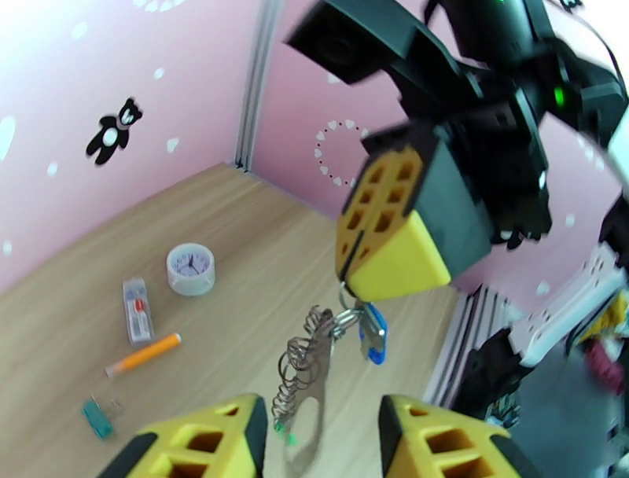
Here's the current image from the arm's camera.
Pushing the blue-headed key near (373, 334) in a straight line until it touches the teal clip: which way does the blue-headed key near (373, 334) travel in the camera's view, right or left?
Left.
Would the centre of the photo get closer to the teal clip if the teal clip were nudged slightly rightward?
Yes.
Rotate this image 180 degrees: would the teal clip then appear lower than the blue-headed key near (373, 334)?
No.
If a background remover erased everything farther away than the nearer of the blue-headed key near (373, 334) and the teal clip, would the blue-headed key near (373, 334) survive?
Yes.
